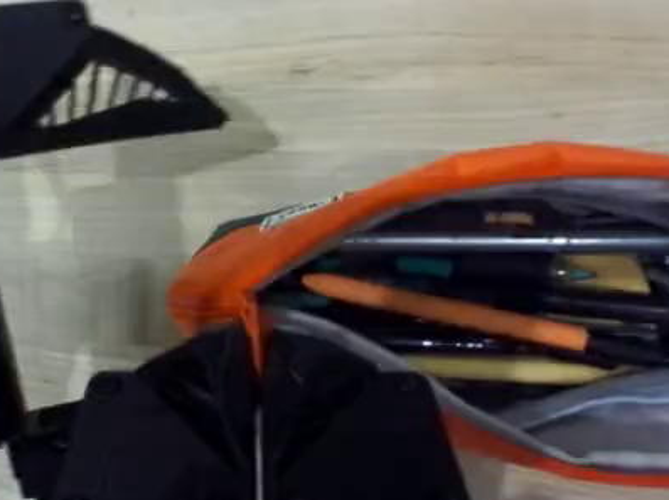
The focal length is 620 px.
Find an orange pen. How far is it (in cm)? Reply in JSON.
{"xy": [449, 312], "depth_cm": 24.8}
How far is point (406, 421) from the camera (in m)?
0.130
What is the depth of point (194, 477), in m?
0.118
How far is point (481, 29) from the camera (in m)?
0.288
